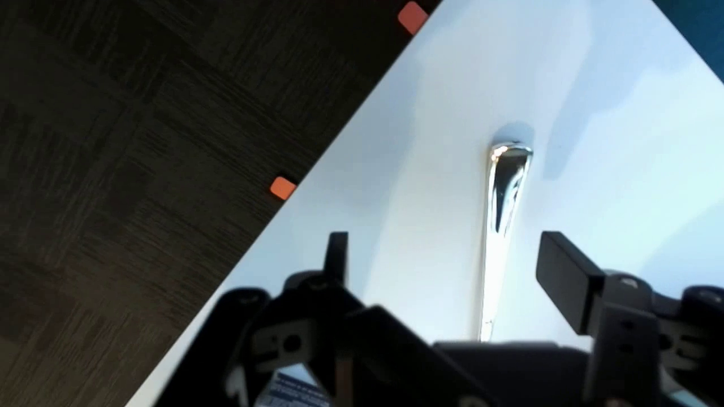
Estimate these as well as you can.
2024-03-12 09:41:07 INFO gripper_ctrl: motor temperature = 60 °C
<question>hey which is further back, the surface at column 46, row 68 or the surface at column 375, row 144</question>
<answer>surface at column 46, row 68</answer>
<question>Please verify whether the lens is less than 0.34 meters from the spot seen at column 497, row 237. Return a boolean.</question>
<answer>True</answer>
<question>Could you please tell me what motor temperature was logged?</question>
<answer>The logged motor temperature was 60 °C.</answer>
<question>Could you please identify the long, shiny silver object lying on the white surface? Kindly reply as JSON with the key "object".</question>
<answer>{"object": "metal utensil handle"}</answer>
<question>How far away from the viewer does the surface at column 526, row 115 sit (m)?</question>
<answer>0.175</answer>
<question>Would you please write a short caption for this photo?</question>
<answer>A black gripper reaches over a shiny metal utensil on a white table above a dark carpet.</answer>
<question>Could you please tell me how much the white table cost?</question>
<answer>Can't tell from the photo.</answer>
